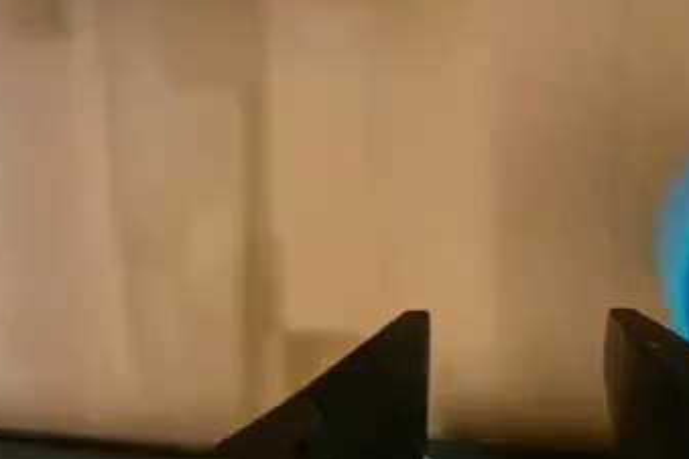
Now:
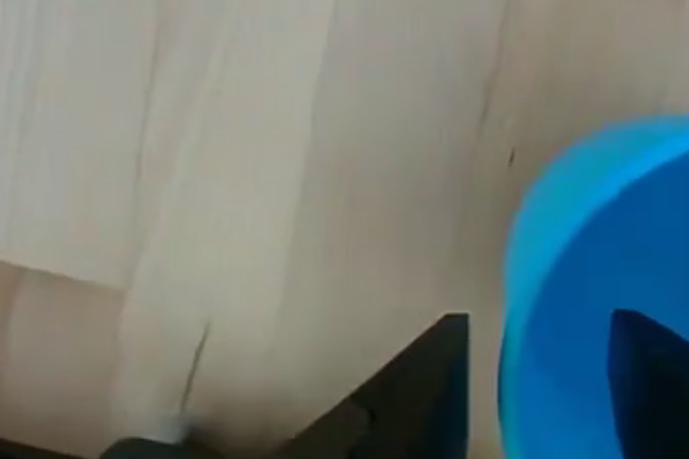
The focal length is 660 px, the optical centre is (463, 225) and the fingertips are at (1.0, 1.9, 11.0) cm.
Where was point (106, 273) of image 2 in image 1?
[374, 326]
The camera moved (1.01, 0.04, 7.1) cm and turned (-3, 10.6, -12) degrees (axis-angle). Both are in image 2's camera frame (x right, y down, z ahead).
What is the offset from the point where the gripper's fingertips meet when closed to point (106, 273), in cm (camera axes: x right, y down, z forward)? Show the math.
In image 1: (374, 326)
Lens distortion: small
Without the rotation = (374, 326) rotated by (3, -10.6, 12) degrees = (230, 260)
Parallax in x = 230 - 106 = 124 px
Pixels from centre = 230 - 463 = -233 px
Depth = (focal length * move right - pixels from centre * move ahead) / parallax = (660 * 1.01 - (-233) * 7.1) / 124 = (666.6 - (-1654.3)) / 124 = 2320.9 / 124 = 18.7 cm
Right of the camera = (x - centre x) * depth / focal length = (106 - 463) * 18.7 / 660 = -10.1 cm
Down from the camera = (y - centre y) * depth / focal length = (273 - 225) * 18.7 / 660 = 1.4 cm
From the fingertips = (right, down, depth) - fingertips = (-10.1, 1.4, 18.7) - (1.0, 1.9, 11.0) = (-11.1, -0.5, 7.7) cm
Between the fingers? no
